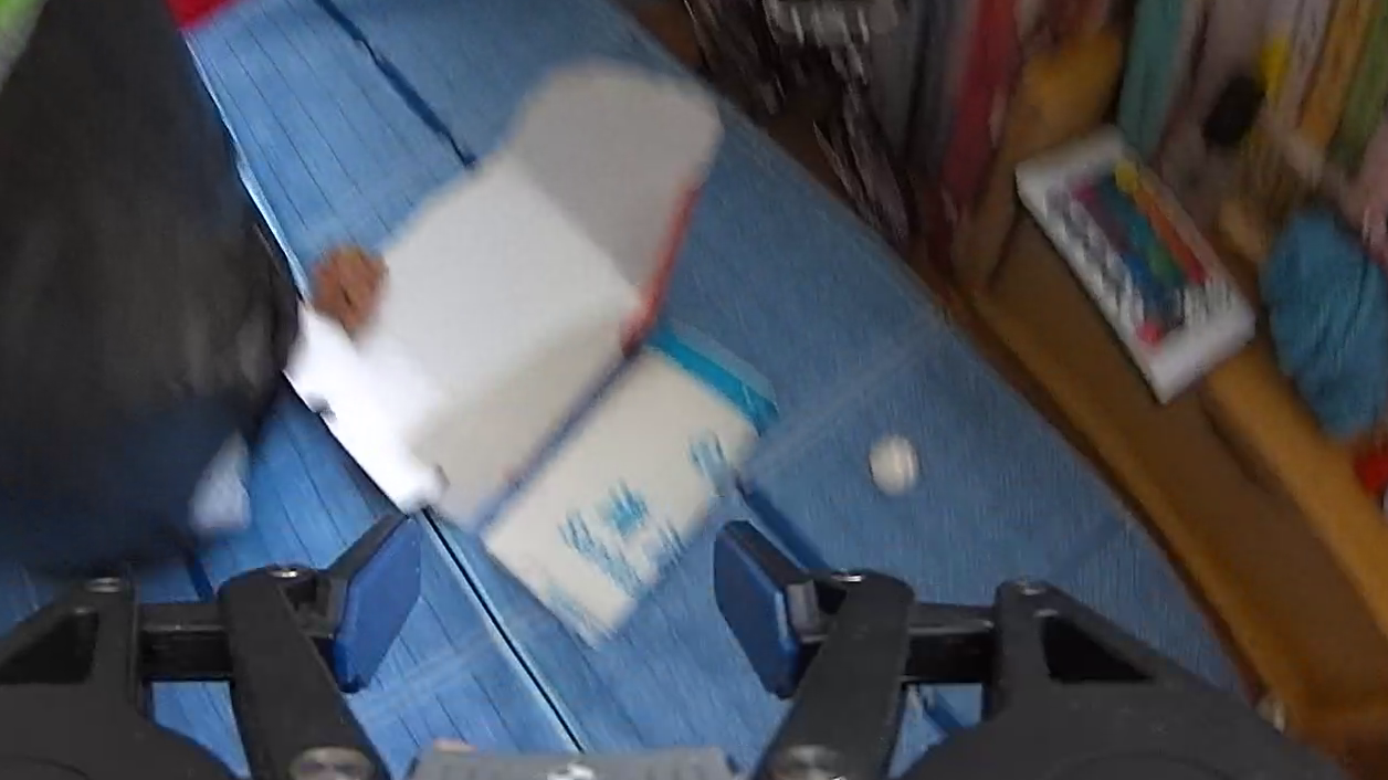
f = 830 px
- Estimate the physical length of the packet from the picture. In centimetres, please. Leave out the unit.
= 12.0
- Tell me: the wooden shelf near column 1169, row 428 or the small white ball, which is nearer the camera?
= wooden shelf
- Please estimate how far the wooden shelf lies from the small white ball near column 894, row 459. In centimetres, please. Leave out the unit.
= 10.8
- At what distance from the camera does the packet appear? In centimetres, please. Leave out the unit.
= 30.1
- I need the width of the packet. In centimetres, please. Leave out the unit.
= 6.2
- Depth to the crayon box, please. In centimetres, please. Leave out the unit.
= 21.3
